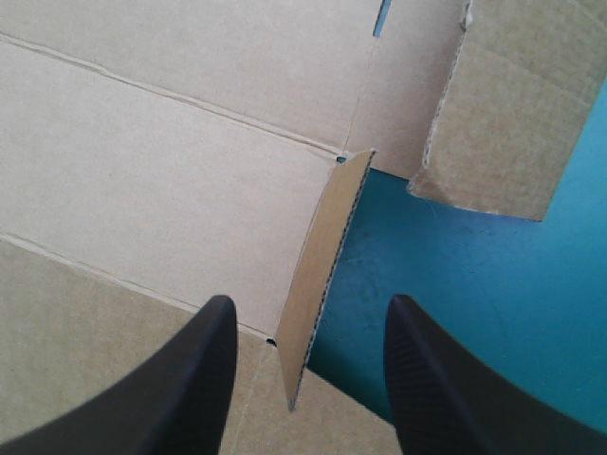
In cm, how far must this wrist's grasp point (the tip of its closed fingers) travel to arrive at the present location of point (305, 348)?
3.1

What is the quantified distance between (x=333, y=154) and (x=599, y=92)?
0.122m

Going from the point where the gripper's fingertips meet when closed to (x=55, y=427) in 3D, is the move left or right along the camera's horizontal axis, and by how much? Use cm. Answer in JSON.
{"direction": "left", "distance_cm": 3.6}

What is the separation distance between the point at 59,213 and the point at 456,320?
225mm

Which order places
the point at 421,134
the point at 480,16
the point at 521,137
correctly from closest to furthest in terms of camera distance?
the point at 480,16
the point at 521,137
the point at 421,134

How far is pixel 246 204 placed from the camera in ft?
0.814

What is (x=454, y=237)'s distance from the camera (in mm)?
233

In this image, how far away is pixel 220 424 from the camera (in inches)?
4.18

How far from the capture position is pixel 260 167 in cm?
24.4

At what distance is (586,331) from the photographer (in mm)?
229

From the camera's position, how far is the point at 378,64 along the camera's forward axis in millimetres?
225

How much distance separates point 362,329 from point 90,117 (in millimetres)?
186

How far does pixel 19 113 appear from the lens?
0.263 metres

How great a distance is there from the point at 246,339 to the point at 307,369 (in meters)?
0.037

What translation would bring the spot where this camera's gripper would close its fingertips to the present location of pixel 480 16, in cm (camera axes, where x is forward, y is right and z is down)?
(2.6, 5.4, -9.2)

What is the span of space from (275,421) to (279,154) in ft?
0.491

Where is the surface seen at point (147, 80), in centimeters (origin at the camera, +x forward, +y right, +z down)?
(24.8, -8.1, -6.6)

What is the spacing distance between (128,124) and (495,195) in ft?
0.613

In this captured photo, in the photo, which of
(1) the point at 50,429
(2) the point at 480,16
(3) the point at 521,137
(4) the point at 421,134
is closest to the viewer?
(1) the point at 50,429

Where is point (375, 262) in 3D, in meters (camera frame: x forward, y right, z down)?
(0.243, 0.038, 0.029)

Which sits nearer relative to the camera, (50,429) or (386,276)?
(50,429)

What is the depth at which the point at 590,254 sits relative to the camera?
22.3 centimetres

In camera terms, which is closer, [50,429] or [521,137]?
[50,429]

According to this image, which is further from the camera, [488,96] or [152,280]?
[152,280]

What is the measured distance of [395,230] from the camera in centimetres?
23.8

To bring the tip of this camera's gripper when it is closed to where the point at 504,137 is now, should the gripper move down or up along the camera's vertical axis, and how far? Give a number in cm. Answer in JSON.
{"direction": "up", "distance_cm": 5.8}

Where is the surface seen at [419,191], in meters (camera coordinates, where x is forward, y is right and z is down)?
(0.165, 0.041, -0.005)
